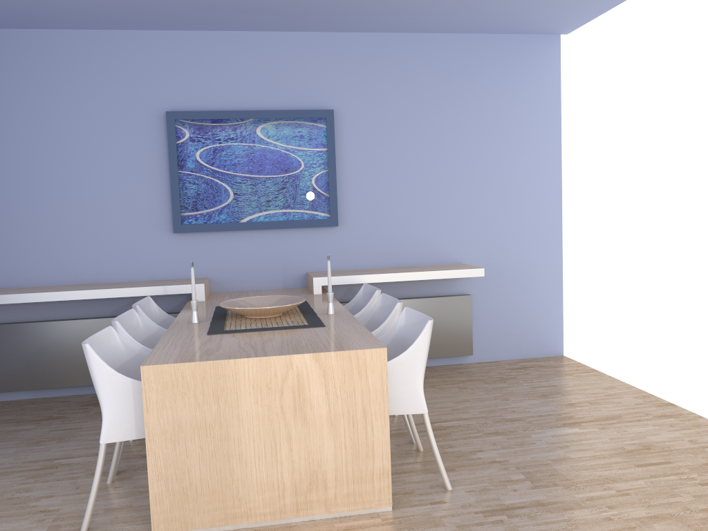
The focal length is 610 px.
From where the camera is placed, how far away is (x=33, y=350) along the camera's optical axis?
177 inches

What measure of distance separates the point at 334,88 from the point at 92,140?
1.85 meters

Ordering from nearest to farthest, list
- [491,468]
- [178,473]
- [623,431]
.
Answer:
[178,473], [491,468], [623,431]

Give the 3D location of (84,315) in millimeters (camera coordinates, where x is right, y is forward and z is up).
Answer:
(-2031, 4613, -377)

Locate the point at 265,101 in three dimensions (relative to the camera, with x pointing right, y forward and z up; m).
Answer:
(-0.68, 4.71, 1.26)

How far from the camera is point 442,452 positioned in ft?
10.7

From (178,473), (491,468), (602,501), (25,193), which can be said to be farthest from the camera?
(25,193)

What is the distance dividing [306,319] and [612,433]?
6.01 ft

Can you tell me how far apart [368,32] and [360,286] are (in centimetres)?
200

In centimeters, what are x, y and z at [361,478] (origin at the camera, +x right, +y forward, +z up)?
(3, 262, -91)

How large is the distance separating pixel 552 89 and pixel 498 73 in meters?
0.49

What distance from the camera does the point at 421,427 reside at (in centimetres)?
366

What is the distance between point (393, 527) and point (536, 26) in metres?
3.95

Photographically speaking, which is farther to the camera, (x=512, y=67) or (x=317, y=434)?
(x=512, y=67)

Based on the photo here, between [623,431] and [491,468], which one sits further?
[623,431]

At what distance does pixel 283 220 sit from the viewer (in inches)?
187

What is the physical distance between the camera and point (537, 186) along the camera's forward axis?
5.13m

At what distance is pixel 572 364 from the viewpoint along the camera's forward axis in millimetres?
4994

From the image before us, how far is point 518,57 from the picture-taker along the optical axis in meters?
5.02

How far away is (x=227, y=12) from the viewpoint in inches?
165

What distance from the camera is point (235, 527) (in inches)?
100

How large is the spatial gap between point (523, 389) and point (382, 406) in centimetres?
206

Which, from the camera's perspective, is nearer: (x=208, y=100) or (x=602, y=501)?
(x=602, y=501)
